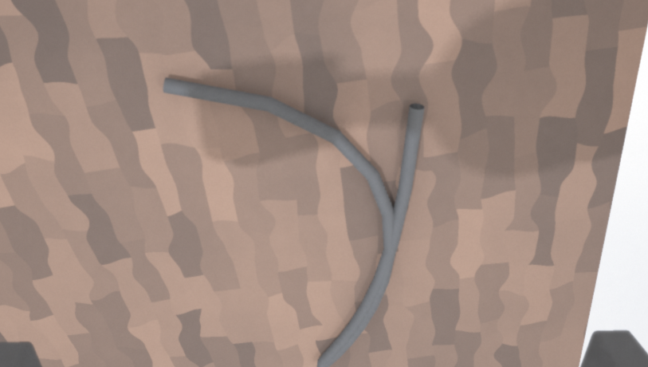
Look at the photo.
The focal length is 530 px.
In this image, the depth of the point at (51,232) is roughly 19.2 cm.
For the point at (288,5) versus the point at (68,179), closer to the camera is the point at (288,5).
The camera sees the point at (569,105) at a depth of 16.7 cm.
